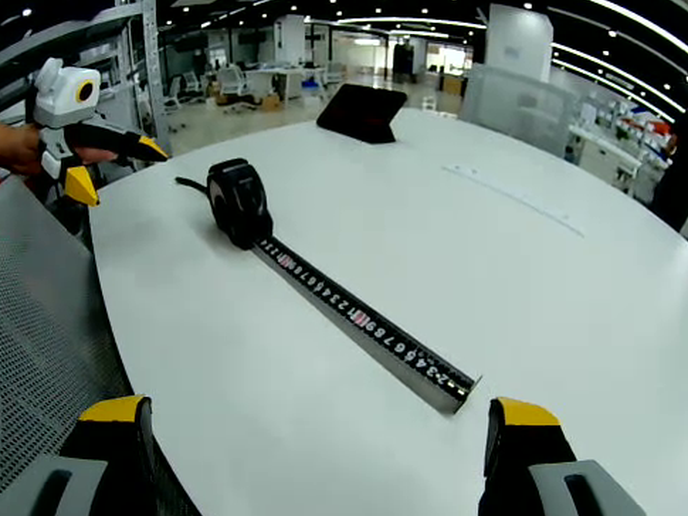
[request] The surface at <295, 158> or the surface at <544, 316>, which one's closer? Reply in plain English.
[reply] the surface at <544, 316>
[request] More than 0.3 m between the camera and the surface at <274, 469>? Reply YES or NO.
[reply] NO
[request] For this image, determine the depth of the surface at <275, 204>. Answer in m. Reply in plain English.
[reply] 0.388 m or so.
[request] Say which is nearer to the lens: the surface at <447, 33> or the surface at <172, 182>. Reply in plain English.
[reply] I'd say the surface at <172, 182>.
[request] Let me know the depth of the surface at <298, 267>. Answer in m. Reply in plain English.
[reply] It's roughly 0.276 m from the lens.
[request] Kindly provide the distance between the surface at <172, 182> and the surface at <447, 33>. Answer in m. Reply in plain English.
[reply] I'd say 6.310 m.
